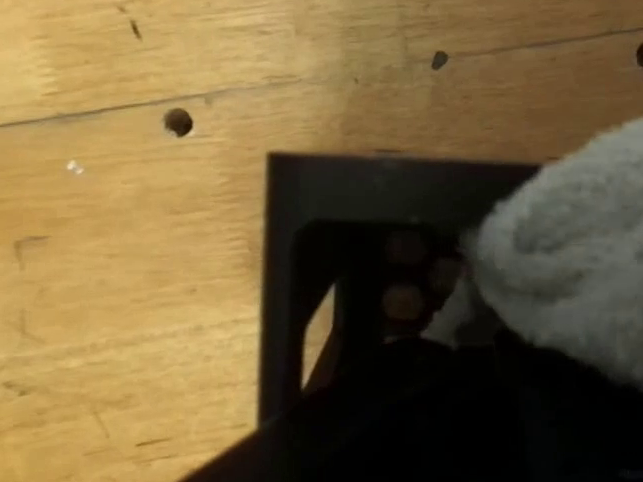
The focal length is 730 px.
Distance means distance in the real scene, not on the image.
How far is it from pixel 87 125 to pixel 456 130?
124 mm

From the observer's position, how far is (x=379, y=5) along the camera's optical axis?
0.239 m

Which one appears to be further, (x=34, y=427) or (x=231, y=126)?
(x=34, y=427)

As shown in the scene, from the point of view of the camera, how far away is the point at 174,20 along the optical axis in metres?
0.249

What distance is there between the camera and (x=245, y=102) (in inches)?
9.82

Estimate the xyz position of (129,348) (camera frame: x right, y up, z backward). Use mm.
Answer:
(-65, -37, -266)

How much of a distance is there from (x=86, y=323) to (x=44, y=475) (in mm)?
57

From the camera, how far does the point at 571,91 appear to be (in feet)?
0.767

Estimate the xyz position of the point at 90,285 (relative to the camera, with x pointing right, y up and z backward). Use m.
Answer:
(-0.078, -0.015, -0.265)

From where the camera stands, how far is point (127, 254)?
26.2cm

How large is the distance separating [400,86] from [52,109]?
117 millimetres

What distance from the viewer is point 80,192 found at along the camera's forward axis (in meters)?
0.261

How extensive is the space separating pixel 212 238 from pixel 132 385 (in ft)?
0.193

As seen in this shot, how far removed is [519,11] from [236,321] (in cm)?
14.2

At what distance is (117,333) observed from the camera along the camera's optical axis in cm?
26.6

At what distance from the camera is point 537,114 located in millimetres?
236

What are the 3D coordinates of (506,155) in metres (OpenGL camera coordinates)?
(0.062, 0.029, -0.239)

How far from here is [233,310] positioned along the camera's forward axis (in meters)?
0.259

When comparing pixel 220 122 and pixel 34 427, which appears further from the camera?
pixel 34 427

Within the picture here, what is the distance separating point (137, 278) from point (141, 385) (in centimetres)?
3.8
